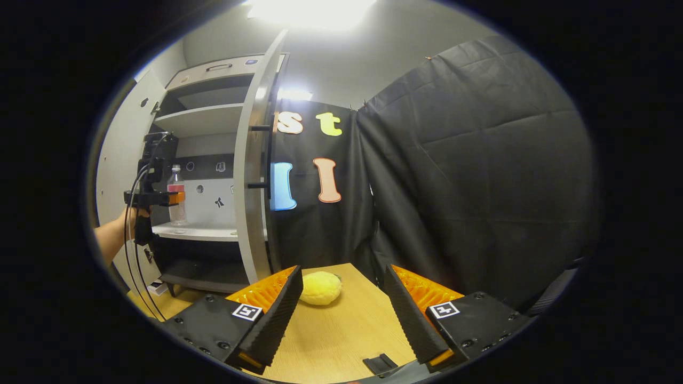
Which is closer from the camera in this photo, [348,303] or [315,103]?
[348,303]

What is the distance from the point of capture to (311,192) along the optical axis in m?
0.916

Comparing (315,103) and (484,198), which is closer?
(484,198)

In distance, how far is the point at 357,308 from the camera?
1.697 ft

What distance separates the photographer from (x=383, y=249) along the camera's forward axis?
3.205ft

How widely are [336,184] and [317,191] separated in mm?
142

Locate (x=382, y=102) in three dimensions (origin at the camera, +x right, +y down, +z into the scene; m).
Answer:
(0.265, -0.694, 0.934)

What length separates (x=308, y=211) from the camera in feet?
2.951

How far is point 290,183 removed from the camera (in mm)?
858

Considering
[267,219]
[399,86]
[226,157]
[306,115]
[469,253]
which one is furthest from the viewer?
[306,115]

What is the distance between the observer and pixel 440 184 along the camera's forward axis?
0.629 m

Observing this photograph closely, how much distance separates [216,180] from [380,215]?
930 mm

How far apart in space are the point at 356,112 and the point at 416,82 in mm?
637

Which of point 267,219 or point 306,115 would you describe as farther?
point 306,115

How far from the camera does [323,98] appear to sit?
1301 mm

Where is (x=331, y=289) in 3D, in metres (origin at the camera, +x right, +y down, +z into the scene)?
(-0.040, 0.404, 0.557)

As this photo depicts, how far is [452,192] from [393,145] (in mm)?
472

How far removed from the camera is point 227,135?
60.4cm

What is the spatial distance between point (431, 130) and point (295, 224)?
33.58 inches

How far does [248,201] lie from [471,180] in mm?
677

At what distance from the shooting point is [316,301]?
524 millimetres

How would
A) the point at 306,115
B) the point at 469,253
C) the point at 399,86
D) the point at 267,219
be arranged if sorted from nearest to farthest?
the point at 267,219 → the point at 469,253 → the point at 399,86 → the point at 306,115

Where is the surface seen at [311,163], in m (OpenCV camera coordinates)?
(-0.173, -0.213, 0.943)
